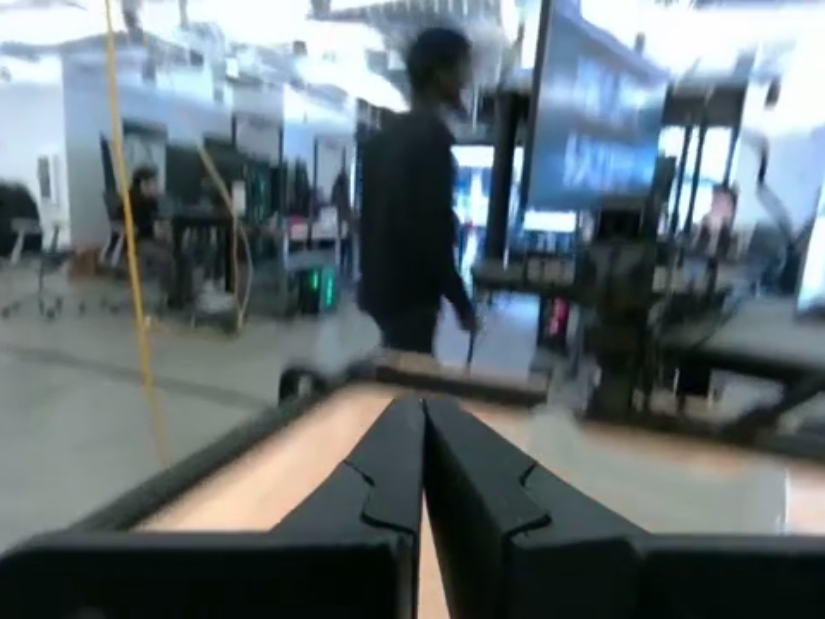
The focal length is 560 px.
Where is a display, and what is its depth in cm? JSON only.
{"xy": [600, 88], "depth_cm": 125.6}
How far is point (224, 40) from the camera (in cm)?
475.5
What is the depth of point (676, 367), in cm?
99.2
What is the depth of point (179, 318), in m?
4.227
